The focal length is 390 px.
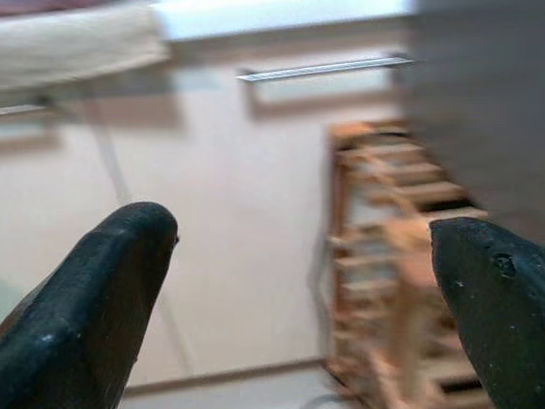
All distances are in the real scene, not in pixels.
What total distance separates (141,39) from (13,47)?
0.13m

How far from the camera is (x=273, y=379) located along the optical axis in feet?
2.89

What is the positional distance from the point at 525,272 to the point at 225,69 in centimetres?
44.5

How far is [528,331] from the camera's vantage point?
6.8 cm

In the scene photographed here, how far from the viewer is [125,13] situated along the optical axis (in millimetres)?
397

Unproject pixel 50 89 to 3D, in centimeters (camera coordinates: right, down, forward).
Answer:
(-26.3, -13.6, 45.1)

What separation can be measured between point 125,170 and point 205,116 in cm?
13.6

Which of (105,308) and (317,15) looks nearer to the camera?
(105,308)

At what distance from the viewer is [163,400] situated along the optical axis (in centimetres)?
85.8

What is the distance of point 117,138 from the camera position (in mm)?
499

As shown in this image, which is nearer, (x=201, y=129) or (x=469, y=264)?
(x=469, y=264)

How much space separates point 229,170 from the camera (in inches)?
21.49

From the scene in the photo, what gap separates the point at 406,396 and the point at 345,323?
1.125ft

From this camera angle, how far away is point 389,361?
38.9 cm

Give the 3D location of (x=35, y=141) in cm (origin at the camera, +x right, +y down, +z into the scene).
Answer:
(-30.1, -8.1, 48.5)

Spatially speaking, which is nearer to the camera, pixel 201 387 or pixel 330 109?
pixel 330 109

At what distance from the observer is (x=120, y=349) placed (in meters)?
0.07
